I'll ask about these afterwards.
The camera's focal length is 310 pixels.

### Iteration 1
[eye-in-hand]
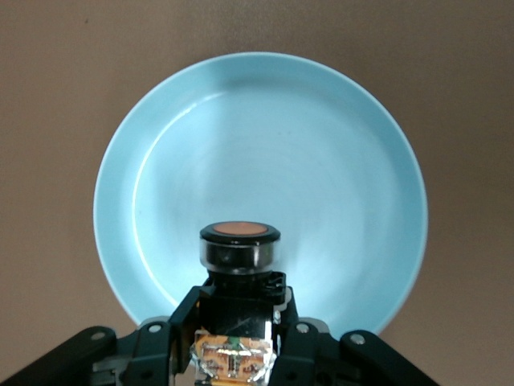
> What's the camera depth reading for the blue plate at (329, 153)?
179 mm
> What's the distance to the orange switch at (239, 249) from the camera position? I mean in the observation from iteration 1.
123 mm

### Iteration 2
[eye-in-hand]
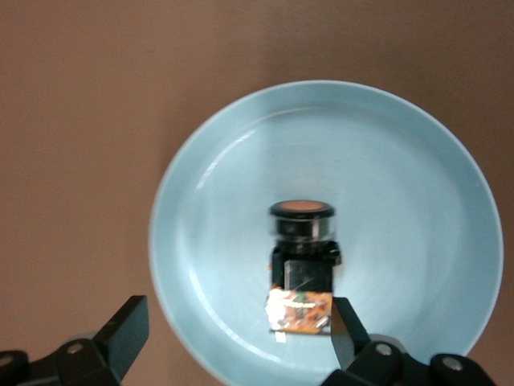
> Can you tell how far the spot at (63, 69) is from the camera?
199 mm
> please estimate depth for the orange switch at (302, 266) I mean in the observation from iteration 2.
160 mm
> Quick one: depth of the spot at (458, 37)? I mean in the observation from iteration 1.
175 mm
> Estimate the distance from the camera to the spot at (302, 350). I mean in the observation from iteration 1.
99 mm
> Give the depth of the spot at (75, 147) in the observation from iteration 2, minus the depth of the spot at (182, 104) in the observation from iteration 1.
30 mm
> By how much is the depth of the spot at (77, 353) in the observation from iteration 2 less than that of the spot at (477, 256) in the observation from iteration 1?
92 mm
